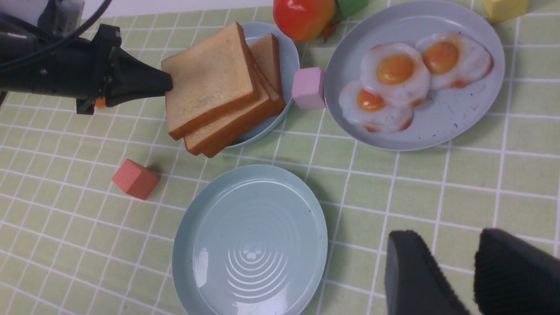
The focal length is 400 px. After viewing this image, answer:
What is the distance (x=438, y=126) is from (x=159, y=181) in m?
0.364

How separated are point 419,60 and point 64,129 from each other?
57.4cm

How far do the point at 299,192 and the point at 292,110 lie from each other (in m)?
0.113

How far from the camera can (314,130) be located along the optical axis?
0.480 m

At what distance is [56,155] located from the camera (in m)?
0.654

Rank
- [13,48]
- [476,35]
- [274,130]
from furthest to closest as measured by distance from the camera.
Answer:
[274,130] > [476,35] > [13,48]

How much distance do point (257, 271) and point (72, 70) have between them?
0.937 ft

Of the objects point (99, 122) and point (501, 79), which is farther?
point (99, 122)

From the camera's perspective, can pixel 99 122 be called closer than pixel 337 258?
No

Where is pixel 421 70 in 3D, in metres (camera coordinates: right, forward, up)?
(0.144, 0.435, 0.103)

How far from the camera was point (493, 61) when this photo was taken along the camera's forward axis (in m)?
0.417

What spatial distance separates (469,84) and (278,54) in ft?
0.787

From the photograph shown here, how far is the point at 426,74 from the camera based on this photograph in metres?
0.433

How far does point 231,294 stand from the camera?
1.445ft

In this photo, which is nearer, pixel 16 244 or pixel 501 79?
pixel 501 79

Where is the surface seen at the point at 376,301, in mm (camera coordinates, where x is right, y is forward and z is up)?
(84, 382, -131)

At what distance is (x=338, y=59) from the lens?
0.483 metres

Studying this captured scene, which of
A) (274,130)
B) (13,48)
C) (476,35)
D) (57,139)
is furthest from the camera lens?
(57,139)

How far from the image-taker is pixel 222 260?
46.0 centimetres

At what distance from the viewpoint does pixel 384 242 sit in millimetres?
399

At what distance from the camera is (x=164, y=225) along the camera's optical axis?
0.514 meters

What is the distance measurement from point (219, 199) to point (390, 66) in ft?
0.830

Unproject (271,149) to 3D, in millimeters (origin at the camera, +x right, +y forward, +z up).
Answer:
(-22, 493, 19)
